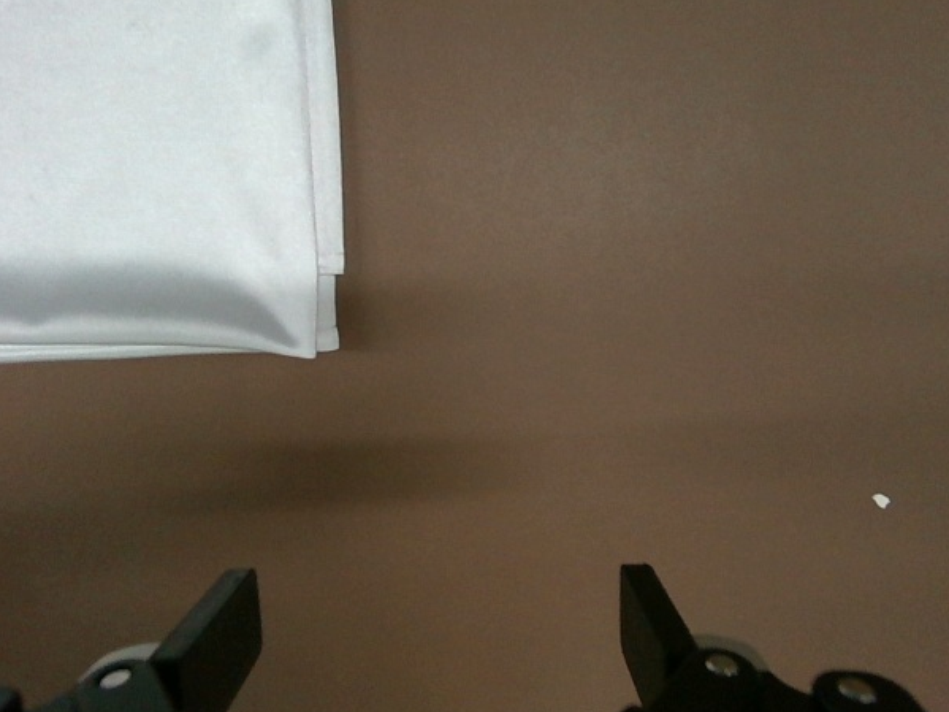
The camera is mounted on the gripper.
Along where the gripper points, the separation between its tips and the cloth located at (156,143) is 13.9 cm.
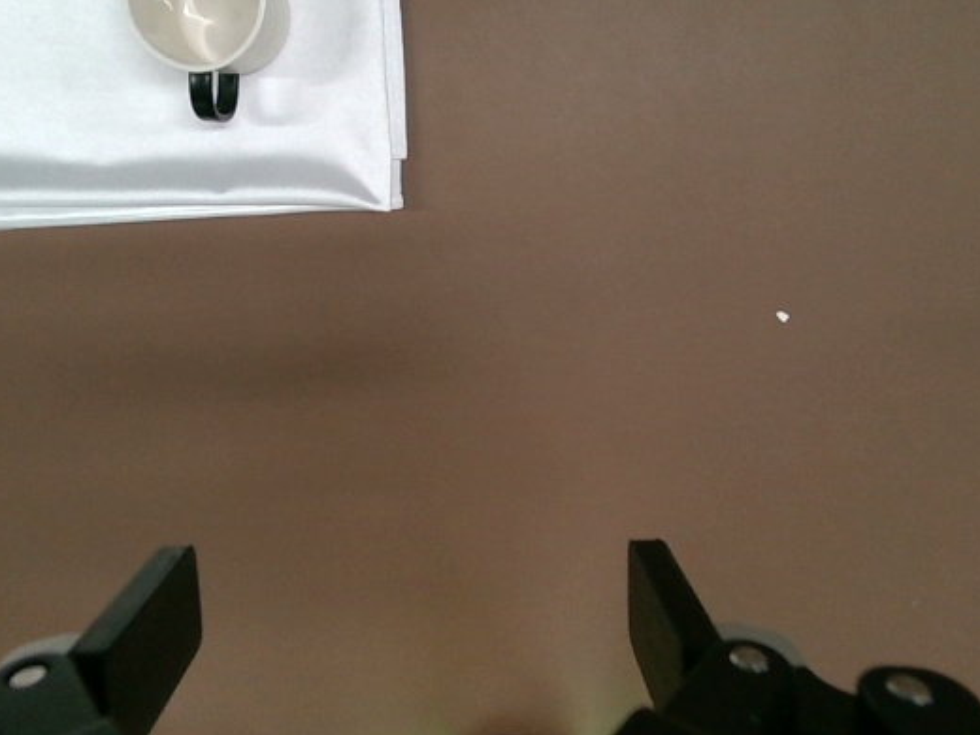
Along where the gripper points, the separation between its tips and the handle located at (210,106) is 36.7 cm.
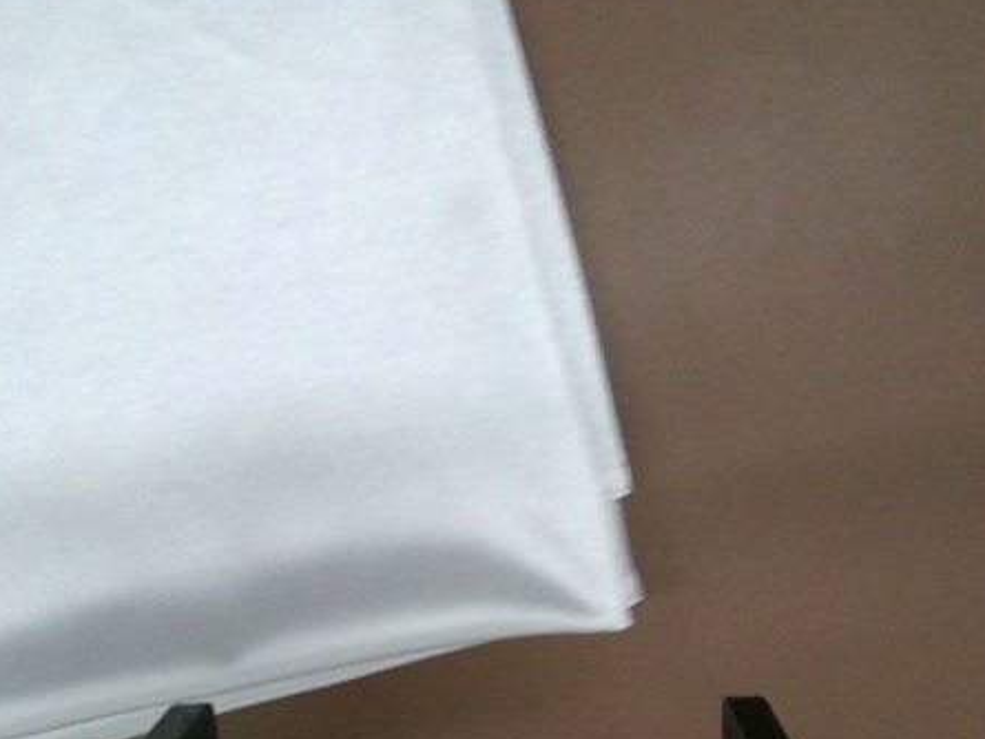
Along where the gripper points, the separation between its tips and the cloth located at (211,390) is 12.9 cm.
